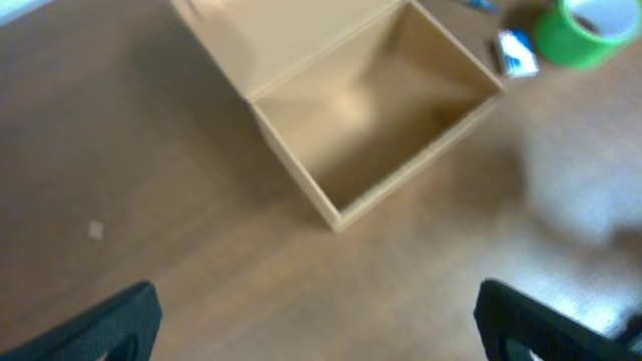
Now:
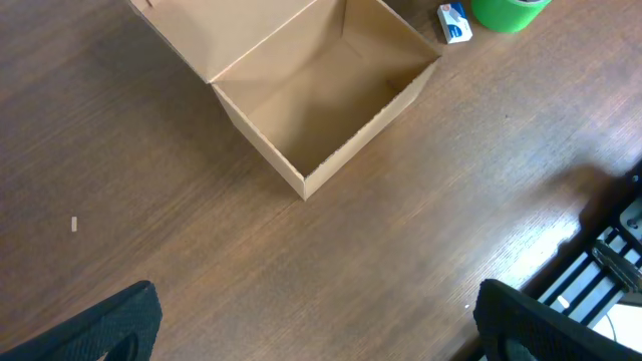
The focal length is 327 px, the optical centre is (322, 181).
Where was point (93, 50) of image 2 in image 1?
[137, 54]
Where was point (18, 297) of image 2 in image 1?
[32, 298]
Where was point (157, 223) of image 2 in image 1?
[179, 237]
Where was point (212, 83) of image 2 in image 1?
[250, 100]
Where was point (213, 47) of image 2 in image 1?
[257, 62]
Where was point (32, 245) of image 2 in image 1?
[53, 245]
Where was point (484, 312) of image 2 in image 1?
on the gripper
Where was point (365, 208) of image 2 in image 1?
[400, 246]
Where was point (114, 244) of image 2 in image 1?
[133, 254]
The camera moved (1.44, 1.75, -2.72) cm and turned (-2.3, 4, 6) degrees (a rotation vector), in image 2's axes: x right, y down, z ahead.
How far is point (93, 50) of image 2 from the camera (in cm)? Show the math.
Same point in image 1: (137, 54)
Lens distortion: small
Corrected for the turn = (137, 54) rotated by (2.3, -4, -6) degrees = (88, 55)
Parallax in x = 88 - 93 = -5 px, too small to triangulate
Depth by eye ≈ 42.5 cm
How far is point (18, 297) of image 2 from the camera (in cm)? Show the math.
Same point in image 1: (32, 298)
Lens distortion: small
Corrected for the turn = (32, 298) rotated by (2.3, -4, -6) degrees = (8, 323)
Parallax in y = 323 - 297 = 26 px
Pixels from centre = 323 - 181 = 142 px
Depth = (focal length × move down - pixels from centre × move ahead) / parallax = (327 × 1.75 - 142 × (-2.72)) / 26 = (572.25 - (-386.24)) / 26 = 958.49 / 26 = 36.9 cm
